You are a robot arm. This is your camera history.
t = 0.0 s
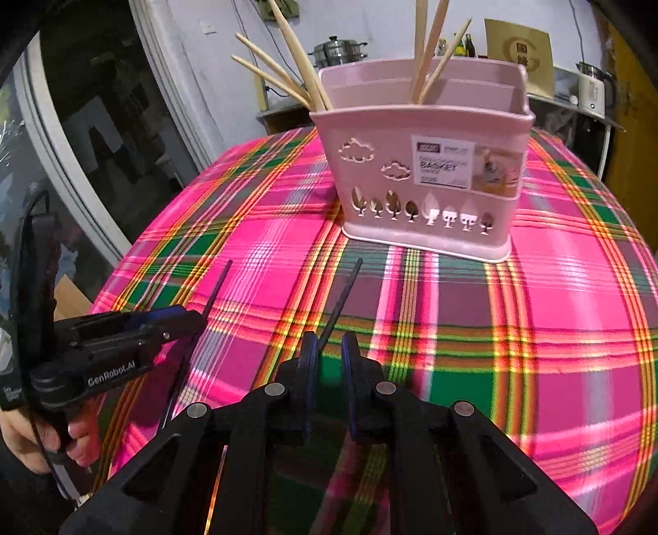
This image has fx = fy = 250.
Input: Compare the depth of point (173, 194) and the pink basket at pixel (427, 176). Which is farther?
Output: point (173, 194)
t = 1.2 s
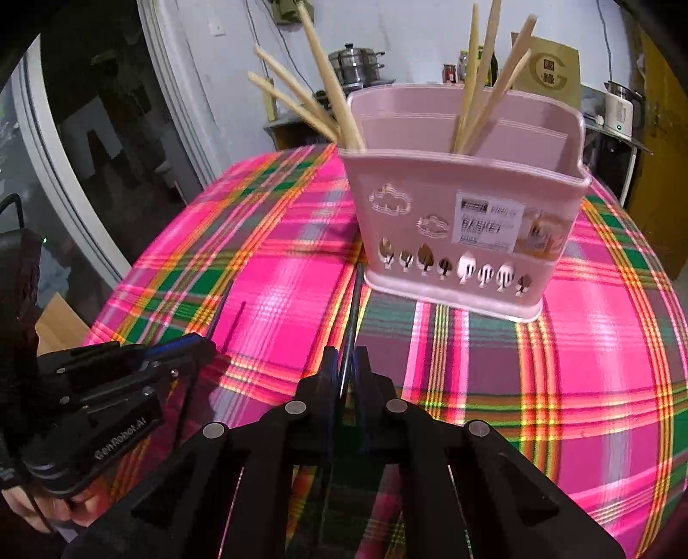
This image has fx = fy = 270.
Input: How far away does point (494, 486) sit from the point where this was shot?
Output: about 4.3 cm
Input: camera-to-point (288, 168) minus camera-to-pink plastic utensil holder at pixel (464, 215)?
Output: about 31.3 cm
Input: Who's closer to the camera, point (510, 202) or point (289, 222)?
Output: point (510, 202)
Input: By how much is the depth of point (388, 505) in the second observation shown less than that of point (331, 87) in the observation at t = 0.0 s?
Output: 5.5 cm
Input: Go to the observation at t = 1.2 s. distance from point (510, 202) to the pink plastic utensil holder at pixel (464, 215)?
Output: about 2.8 cm
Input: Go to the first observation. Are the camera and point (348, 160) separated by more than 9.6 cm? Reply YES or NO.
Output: YES
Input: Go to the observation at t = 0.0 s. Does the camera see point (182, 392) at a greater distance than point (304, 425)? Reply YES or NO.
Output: YES
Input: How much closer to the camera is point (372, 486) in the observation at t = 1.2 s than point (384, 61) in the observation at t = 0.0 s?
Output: 4.5 cm
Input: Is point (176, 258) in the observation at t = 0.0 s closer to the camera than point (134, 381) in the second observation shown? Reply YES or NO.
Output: NO
